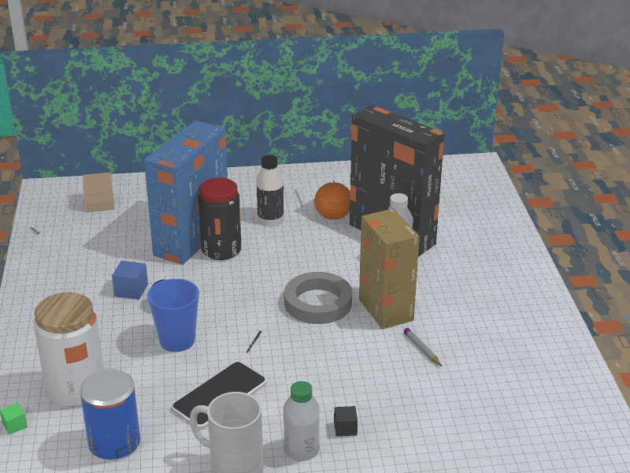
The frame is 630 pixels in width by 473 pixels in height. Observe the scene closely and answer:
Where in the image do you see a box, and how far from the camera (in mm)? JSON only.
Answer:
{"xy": [388, 268], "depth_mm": 1725}

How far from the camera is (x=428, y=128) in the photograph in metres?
1.879

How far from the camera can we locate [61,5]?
4.571m

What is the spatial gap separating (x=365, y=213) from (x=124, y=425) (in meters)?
0.677

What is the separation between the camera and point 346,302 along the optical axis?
181.1cm

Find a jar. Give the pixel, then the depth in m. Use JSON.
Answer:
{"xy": [220, 218], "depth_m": 1.898}

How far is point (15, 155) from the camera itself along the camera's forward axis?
11.542 feet

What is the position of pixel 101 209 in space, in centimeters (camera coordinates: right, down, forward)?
(-40.4, -5.2, 208.6)

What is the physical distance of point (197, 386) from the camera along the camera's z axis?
5.491 ft

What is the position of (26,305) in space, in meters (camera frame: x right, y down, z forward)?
(-0.484, 0.116, 1.842)

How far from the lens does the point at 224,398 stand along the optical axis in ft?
4.925

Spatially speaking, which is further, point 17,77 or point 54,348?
point 17,77

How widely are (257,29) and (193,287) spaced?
9.125 ft

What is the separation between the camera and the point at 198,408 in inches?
59.09

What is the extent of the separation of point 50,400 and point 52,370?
0.075 metres

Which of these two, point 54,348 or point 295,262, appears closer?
point 54,348

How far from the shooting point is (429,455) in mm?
1554

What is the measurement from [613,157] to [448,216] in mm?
1620

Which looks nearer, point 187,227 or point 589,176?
point 187,227
